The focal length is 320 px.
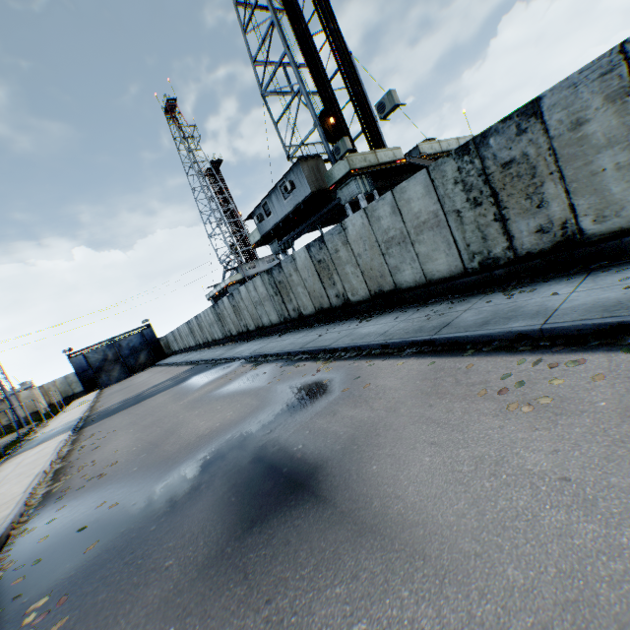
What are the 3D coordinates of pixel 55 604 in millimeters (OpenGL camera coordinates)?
(-2863, -3200, -3477)

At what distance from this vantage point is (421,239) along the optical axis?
889 cm

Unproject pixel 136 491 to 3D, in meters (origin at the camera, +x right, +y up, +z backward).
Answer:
(-3.13, -3.09, -5.51)

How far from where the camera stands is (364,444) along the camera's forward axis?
3969 millimetres

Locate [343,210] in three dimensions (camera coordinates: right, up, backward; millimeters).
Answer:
(2133, 7972, -23953)

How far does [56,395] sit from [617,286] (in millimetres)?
54958

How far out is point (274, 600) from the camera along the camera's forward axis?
243 cm

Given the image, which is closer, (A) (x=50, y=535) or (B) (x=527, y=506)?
(B) (x=527, y=506)

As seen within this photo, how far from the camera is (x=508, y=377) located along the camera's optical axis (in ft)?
13.3

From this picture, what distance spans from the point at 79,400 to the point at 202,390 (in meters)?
37.5

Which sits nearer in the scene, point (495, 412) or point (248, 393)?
point (495, 412)

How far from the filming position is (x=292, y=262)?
14.3 m

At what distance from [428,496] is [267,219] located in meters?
20.4

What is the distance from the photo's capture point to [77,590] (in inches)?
140

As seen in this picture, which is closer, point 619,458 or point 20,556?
point 619,458

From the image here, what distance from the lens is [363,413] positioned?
15.6 feet

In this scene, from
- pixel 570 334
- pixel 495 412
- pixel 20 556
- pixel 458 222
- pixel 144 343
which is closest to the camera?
pixel 495 412

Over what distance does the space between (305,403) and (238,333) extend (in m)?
18.0

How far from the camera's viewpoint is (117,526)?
15.1ft

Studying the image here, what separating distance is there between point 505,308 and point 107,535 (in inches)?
295

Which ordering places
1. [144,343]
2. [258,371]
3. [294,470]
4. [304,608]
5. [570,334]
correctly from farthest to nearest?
1. [144,343]
2. [258,371]
3. [570,334]
4. [294,470]
5. [304,608]

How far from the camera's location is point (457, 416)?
372 centimetres

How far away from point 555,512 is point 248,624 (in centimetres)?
236
